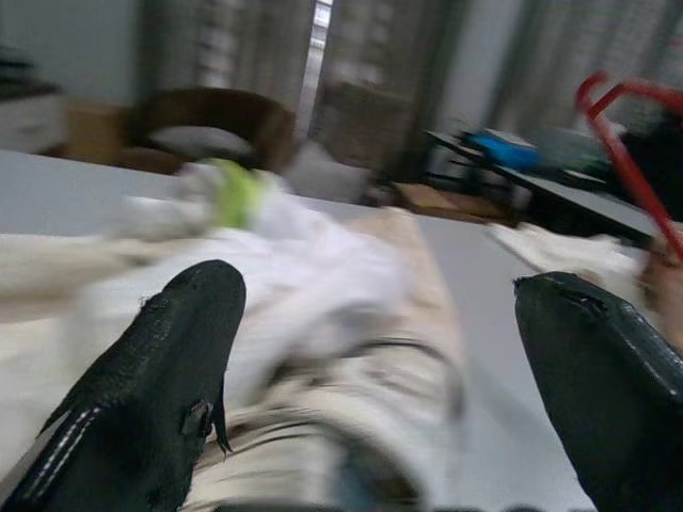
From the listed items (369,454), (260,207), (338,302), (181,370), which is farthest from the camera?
(260,207)

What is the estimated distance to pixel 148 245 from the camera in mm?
324

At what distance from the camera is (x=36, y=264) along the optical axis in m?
0.264

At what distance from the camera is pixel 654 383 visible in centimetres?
6.4

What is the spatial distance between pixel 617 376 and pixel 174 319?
7.3 centimetres

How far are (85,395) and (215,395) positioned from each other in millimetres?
28

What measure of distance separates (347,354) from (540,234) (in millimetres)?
644

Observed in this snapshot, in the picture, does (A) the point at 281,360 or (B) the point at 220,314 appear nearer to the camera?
(B) the point at 220,314

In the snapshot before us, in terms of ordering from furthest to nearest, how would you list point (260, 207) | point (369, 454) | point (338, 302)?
1. point (260, 207)
2. point (338, 302)
3. point (369, 454)

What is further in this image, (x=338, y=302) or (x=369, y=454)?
(x=338, y=302)

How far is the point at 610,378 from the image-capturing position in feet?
0.233

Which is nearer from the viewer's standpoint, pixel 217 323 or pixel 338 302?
pixel 217 323

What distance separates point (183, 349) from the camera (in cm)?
7.0

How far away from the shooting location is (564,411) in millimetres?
82

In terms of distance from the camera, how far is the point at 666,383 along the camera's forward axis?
6.3 cm

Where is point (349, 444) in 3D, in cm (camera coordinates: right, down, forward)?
(0.2, 7.2, 16.7)

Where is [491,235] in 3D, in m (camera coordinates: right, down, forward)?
(0.250, -0.038, 0.737)

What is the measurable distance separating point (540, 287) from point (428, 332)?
202mm

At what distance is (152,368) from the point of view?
63mm

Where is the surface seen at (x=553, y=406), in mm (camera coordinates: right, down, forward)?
(41, 30, 85)

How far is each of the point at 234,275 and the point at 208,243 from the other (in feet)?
0.599

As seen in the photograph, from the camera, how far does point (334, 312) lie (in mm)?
244

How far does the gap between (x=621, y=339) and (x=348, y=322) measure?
0.184m
